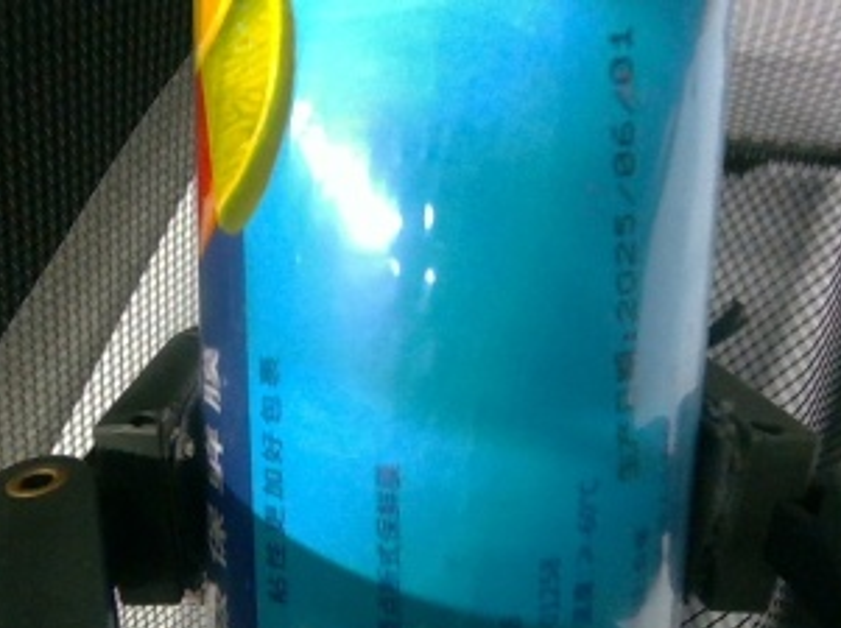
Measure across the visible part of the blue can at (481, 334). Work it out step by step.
Actual size ≈ 5.4 cm
Edge pixels: (202, 334), (702, 334)
Size in the image = 702 − 202 = 500 px
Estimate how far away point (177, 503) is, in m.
0.074
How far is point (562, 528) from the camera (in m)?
0.060
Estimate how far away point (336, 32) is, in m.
0.055
